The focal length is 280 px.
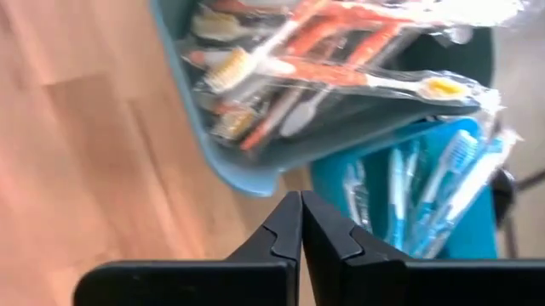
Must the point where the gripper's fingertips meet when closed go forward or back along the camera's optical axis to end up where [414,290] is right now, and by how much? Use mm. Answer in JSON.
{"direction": "back", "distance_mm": 74}

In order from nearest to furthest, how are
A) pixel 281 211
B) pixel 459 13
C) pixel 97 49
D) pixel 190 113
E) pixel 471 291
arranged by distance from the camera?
pixel 471 291 → pixel 281 211 → pixel 190 113 → pixel 459 13 → pixel 97 49

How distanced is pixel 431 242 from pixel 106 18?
27.9cm

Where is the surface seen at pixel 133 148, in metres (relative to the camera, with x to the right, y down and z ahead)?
(-0.101, -0.003, 0.192)

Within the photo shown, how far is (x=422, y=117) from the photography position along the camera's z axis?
19.7 cm

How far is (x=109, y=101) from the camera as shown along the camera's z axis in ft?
0.608

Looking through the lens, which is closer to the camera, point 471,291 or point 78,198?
point 471,291

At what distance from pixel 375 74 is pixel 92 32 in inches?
7.36

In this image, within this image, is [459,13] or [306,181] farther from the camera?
[306,181]

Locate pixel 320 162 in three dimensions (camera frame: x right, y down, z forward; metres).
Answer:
(0.034, 0.008, 0.218)

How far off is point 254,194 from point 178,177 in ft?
0.290

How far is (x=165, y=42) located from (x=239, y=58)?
50 mm

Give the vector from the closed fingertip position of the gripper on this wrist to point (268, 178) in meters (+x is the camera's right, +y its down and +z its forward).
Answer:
(-0.016, -0.004, 0.053)

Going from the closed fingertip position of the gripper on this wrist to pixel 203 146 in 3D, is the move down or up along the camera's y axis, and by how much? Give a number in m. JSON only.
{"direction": "up", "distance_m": 0.021}

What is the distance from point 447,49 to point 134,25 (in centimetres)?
21.9

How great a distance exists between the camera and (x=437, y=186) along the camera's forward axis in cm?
21.9

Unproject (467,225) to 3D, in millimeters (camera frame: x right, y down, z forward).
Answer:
(154, 60, 223)

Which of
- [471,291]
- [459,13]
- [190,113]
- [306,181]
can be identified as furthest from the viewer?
[306,181]

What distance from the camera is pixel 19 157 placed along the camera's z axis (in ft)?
0.566

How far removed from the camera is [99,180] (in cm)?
18.7

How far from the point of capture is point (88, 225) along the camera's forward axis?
0.187 m

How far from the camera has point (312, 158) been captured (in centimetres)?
18.0

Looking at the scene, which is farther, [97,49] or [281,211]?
[97,49]

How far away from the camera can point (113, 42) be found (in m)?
0.183

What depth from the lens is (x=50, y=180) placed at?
7.03 inches

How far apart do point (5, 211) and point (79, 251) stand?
0.049 m

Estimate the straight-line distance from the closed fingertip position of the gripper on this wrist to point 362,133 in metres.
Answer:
0.102
